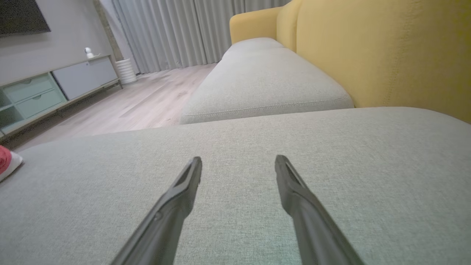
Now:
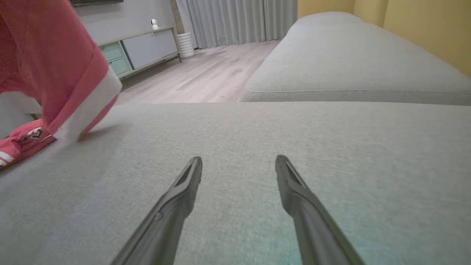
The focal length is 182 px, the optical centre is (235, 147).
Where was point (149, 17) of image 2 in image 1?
[82, 45]
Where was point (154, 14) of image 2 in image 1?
[88, 42]
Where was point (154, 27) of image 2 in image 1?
[89, 55]
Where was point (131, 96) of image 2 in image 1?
[67, 129]
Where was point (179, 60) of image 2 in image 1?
[120, 87]
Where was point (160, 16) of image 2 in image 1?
[95, 44]
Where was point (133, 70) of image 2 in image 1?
[67, 101]
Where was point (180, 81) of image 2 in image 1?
[123, 108]
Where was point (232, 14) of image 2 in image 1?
[171, 40]
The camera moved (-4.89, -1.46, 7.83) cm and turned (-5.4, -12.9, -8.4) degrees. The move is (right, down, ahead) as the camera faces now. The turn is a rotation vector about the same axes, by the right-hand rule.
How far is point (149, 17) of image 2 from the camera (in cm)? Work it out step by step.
Match in image 1: (82, 45)
Lens distortion: too large to triangulate
Depth by eye: about 254.7 cm
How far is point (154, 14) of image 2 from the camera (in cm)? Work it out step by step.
Match in image 1: (88, 42)
Lens distortion: too large to triangulate
Depth by eye: about 262.1 cm
